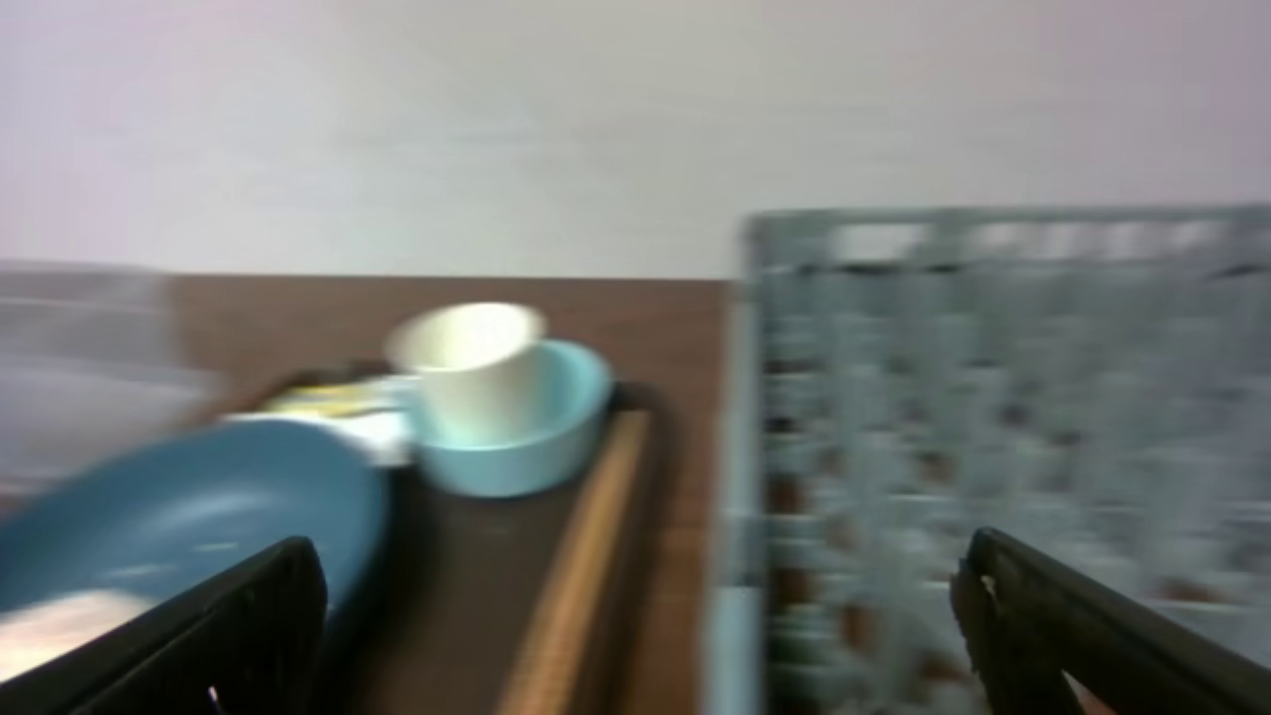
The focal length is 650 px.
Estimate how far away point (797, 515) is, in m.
0.327
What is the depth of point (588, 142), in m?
0.579
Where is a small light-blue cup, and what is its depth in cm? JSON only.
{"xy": [519, 467], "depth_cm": 34.9}
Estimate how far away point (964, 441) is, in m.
0.364
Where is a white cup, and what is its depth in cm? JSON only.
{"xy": [465, 348], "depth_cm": 37.5}
